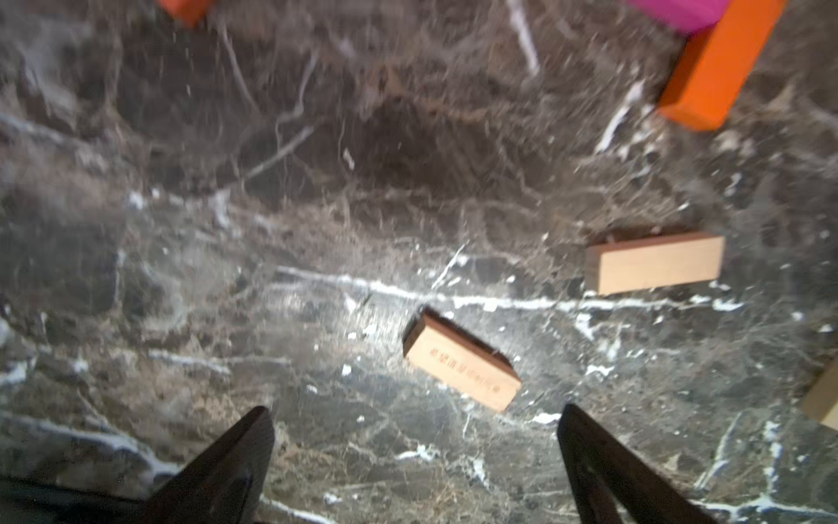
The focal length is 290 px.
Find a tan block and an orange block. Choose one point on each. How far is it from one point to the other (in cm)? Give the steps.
Tan block: at (676, 259), depth: about 17.3 cm
Orange block: at (722, 51), depth: about 14.6 cm
Difference across the image: about 9.7 cm
Depth difference = 17.3 - 14.6 = 2.7 cm
Total distance = sqrt(difference across the image^2 + depth difference^2) = sqrt(9.7^2 + 2.7^2) = 10.1 cm
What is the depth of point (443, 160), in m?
0.164
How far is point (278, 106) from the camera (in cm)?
15.2
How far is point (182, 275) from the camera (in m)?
0.169
